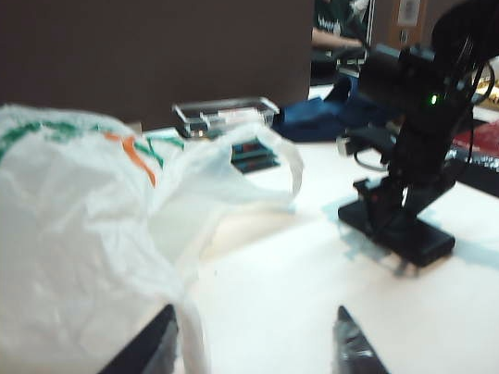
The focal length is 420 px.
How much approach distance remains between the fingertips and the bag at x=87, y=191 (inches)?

It's 8.4 in.

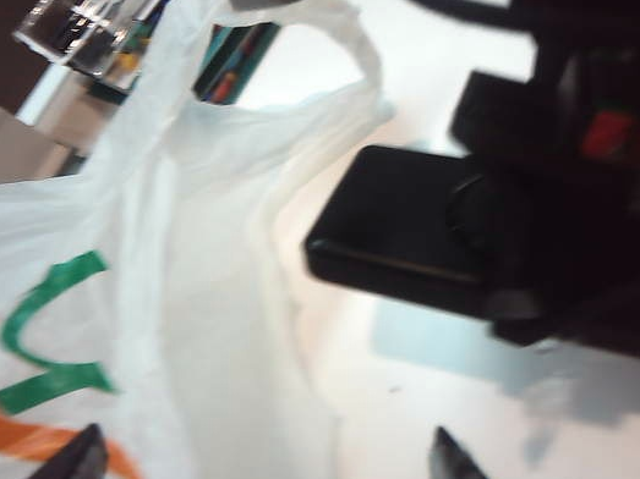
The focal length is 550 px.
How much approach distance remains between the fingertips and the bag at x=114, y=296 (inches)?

It's 3.2 in.

